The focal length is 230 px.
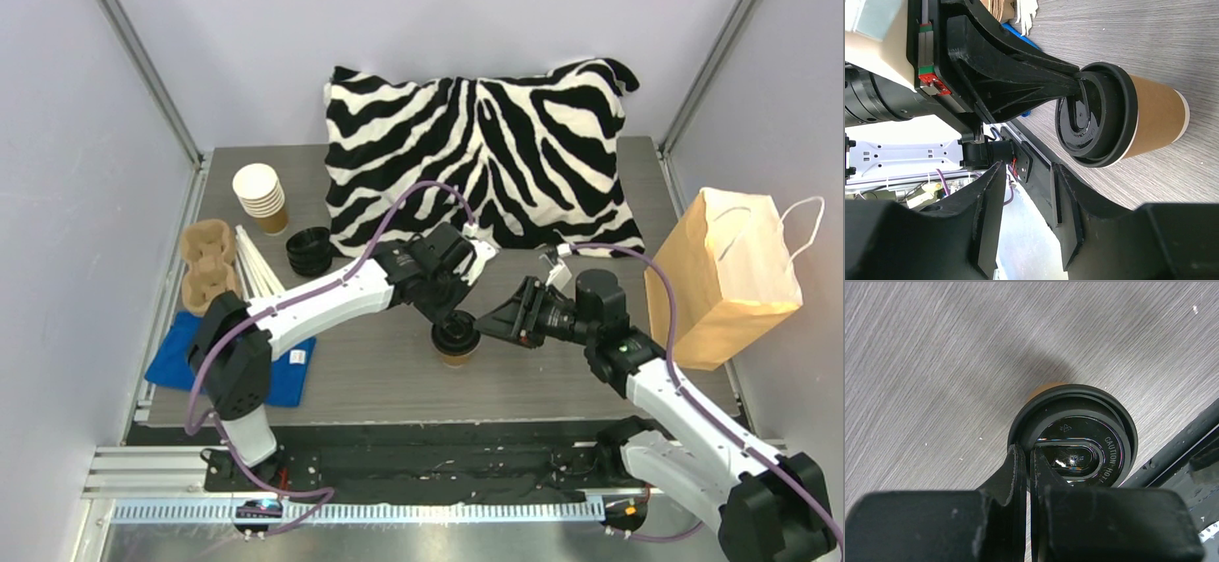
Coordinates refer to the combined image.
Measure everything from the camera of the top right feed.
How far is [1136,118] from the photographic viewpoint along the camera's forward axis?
0.524 ft

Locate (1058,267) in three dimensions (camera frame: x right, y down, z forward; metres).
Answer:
(0.048, 0.243, 0.431)

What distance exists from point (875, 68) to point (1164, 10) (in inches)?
10.21

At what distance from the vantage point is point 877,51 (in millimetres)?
88

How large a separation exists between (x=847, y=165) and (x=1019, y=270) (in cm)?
47.5

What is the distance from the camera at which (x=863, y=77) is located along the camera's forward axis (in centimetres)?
13.5

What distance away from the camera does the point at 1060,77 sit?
17.5 centimetres

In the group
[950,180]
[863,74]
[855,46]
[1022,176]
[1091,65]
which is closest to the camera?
[855,46]

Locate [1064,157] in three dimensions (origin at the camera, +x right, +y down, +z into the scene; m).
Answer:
(0.055, 0.031, 0.401)

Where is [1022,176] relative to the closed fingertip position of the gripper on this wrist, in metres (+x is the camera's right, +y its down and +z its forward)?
(-0.022, 0.071, 0.397)

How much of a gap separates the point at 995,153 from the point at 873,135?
42.4 centimetres

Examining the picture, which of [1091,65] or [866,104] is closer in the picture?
[866,104]

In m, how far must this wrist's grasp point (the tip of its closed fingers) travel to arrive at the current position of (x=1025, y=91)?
0.061

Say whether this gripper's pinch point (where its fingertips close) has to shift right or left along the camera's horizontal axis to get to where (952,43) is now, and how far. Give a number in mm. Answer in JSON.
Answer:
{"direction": "left", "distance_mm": 35}

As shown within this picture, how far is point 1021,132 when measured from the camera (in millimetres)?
567

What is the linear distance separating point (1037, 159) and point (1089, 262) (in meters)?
0.424

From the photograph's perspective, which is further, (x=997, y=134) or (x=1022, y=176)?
(x=997, y=134)

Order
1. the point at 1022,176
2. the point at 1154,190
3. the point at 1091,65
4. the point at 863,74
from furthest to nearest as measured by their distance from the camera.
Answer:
the point at 1022,176 → the point at 1154,190 → the point at 1091,65 → the point at 863,74

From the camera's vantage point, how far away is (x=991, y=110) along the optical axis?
17.4cm

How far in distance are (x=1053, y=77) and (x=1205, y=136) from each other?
0.485 ft

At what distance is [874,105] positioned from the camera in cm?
14.4

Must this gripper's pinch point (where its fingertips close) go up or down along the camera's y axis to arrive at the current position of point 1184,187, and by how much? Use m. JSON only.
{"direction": "down", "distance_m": 0.028}

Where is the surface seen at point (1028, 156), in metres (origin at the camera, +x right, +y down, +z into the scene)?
(-0.009, 0.038, 0.512)

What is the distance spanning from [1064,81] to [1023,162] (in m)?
0.373

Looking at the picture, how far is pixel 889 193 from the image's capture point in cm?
79.9

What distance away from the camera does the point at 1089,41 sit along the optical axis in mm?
329
